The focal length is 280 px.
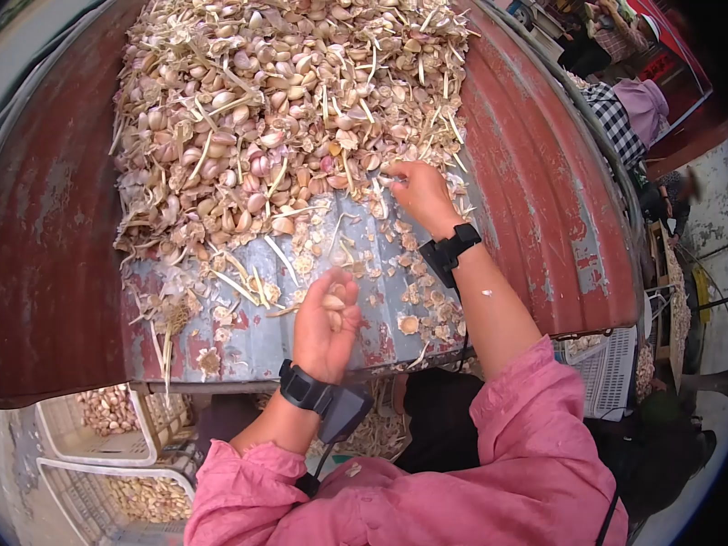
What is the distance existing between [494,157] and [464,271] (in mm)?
245

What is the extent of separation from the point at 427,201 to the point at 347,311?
0.16 m

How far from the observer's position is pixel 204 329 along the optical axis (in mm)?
315

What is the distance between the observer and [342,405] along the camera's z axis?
0.795 feet

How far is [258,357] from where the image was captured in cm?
32.2

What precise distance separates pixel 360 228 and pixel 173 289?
284 mm

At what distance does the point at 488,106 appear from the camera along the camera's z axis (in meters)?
0.40

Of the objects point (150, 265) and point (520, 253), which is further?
point (520, 253)

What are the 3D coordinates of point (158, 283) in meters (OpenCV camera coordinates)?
(-0.282, 0.015, 0.309)

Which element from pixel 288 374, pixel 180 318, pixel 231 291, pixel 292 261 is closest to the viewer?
pixel 288 374

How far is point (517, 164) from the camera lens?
1.196 ft

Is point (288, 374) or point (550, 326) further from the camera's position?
point (550, 326)

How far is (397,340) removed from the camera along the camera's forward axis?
0.38 metres

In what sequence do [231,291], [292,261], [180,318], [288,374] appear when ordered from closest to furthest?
[288,374] < [180,318] < [231,291] < [292,261]

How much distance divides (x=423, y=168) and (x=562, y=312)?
268 millimetres

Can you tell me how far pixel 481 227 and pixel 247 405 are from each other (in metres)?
0.47

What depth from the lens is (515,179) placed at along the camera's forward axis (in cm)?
37.2

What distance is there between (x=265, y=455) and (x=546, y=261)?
1.381 ft

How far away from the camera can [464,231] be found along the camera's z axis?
11.84 inches

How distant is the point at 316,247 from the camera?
38.6 cm

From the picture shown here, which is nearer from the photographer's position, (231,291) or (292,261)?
(231,291)

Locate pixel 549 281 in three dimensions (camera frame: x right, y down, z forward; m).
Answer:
(0.259, 0.012, 0.328)

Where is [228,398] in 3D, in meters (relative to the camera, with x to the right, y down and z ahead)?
(-0.181, 0.172, 0.321)
